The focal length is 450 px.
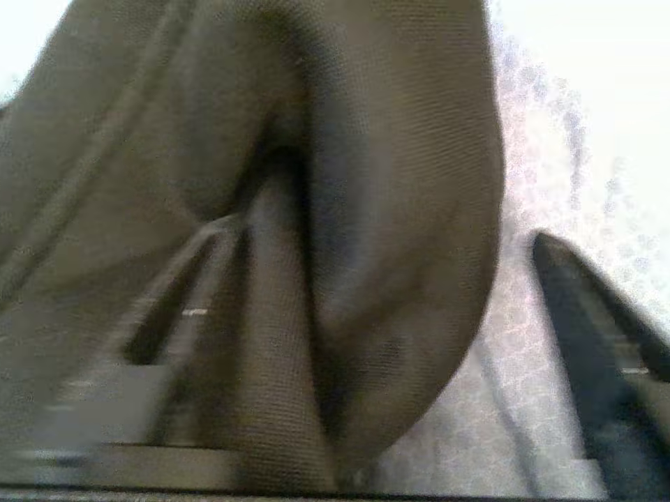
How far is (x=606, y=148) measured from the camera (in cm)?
16.5

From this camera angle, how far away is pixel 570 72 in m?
0.171

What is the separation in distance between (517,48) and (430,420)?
144 mm

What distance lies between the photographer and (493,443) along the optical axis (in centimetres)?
14.3

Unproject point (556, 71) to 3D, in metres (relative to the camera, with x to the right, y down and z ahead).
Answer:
(0.086, -0.070, 0.171)

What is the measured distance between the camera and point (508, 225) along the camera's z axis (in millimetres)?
158

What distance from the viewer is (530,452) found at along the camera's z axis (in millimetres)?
142

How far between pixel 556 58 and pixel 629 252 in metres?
0.080

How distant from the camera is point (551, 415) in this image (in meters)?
0.145

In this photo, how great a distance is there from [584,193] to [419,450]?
108 mm

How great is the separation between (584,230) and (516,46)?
7.7 cm

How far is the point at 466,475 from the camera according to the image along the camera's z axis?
14.1 cm

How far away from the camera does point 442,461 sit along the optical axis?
0.142 meters

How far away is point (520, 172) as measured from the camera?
0.163 meters

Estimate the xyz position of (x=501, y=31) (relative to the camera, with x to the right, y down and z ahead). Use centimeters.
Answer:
(6.6, -8.7, 17.4)

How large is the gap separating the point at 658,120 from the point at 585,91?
0.029 m

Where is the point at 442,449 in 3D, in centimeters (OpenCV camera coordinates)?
(3.4, 6.4, 14.3)

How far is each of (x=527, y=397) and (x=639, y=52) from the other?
0.465ft
